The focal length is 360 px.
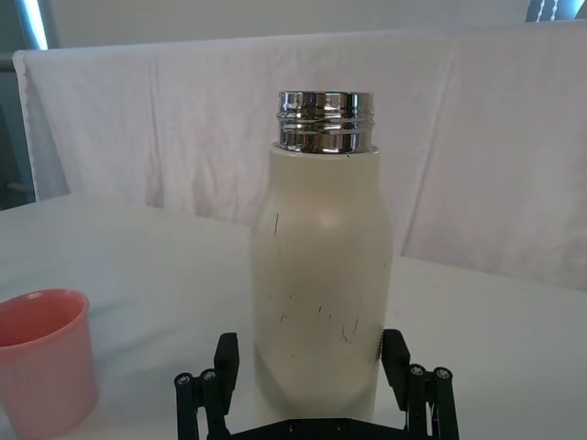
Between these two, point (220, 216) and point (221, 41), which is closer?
point (221, 41)

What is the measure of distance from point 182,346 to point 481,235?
1.399 feet

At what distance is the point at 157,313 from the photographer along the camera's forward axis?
0.39m

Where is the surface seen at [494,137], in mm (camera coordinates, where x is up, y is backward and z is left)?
(118, -474, -262)

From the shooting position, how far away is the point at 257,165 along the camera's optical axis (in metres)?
0.66

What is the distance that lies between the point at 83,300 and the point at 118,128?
626 millimetres

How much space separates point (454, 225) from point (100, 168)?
0.77 m

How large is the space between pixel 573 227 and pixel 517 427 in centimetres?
32.7

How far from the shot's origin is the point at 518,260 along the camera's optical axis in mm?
508

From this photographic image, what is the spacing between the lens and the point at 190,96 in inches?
26.46

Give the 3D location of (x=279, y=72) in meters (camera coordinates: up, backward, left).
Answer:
(0.248, -0.582, 0.028)

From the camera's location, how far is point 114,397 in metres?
0.28

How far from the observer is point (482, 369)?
0.31 meters

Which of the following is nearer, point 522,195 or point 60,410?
point 60,410

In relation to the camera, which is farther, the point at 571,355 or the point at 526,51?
the point at 526,51

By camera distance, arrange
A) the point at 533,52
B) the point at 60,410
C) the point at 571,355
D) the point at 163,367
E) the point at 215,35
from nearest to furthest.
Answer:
the point at 60,410
the point at 163,367
the point at 571,355
the point at 533,52
the point at 215,35

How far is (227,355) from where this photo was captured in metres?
0.16

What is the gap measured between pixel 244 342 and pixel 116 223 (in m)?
0.42

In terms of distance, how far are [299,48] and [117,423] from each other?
0.53 metres

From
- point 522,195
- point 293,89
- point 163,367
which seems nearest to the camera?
point 163,367

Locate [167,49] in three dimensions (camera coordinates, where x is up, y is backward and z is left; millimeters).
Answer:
(329, -670, 242)

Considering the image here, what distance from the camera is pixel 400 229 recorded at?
562 millimetres

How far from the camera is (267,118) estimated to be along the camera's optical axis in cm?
61.6
